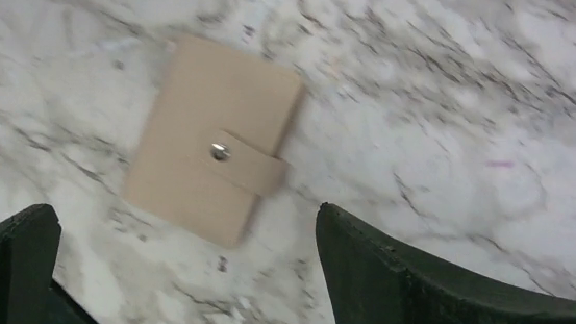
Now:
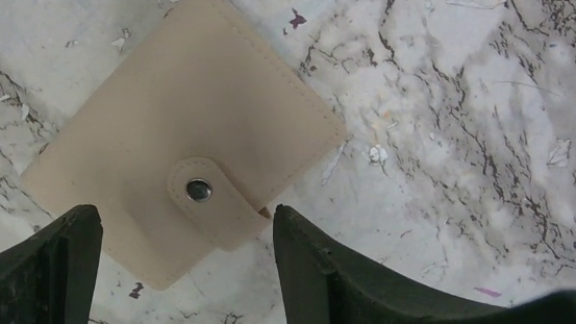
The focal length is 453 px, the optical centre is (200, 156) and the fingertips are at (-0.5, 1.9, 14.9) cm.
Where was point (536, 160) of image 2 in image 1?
[466, 44]
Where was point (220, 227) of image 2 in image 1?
[246, 175]
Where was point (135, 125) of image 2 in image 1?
[173, 130]
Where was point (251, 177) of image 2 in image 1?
[255, 134]
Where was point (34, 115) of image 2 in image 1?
[121, 157]
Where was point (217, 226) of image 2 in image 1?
[244, 175]
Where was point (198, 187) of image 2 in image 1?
[220, 151]
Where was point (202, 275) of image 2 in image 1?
[262, 232]
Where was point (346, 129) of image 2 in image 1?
[313, 83]
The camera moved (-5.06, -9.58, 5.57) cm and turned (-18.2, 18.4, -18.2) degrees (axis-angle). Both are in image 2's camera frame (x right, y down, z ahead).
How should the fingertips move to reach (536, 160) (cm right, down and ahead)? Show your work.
Match in image 1: (466, 44)
Lens distortion: small
Corrected for the turn = (466, 44) rotated by (18.2, -18.4, 18.2) degrees = (356, -29)
Disparity in y = -29 − 160 = -189 px
Pixels from centre = -29 − 156 = -185 px
Depth = (focal length × move down − pixels from centre × move ahead) ÷ disparity = (453 × (-9.58) − (-185) × 5.57) ÷ (-189) = (-4339.74 − (-1030.45)) ÷ (-189) = -3309.29 ÷ (-189) = 17.5 cm
Right of the camera ≈ 13.2 cm
Down from the camera ≈ 0.2 cm
From the fingertips = (right, down, depth) − fingertips = (13.2, 0.2, 17.5) − (-0.5, 1.9, 14.9) = (13.7, -1.7, 2.6) cm
Between the fingers? no
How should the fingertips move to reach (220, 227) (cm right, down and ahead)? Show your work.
Match in image 1: (246, 175)
Lens distortion: small
Corrected for the turn = (246, 175) rotated by (18.2, -18.4, 18.2) degrees = (114, 18)
Disparity in y = 18 − 227 = -209 px
Pixels from centre = 18 − 156 = -138 px
Depth = (focal length × move down − pixels from centre × move ahead) ÷ disparity = (453 × (-9.58) − (-138) × 5.57) ÷ (-209) = (-4339.74 − (-768.66)) ÷ (-209) = -3571.08 ÷ (-209) = 17.1 cm
Right of the camera = (x − centre x) × depth ÷ focal length = (220 − 200) × 17.1 ÷ 453 = 0.8 cm
Down from the camera = (y − centre y) × depth ÷ focal length = (227 − 156) × 17.1 ÷ 453 = 2.7 cm
From the fingertips = (right, down, depth) − fingertips = (0.8, 2.7, 17.1) − (-0.5, 1.9, 14.9) = (1.3, 0.8, 2.2) cm
Between the fingers? no
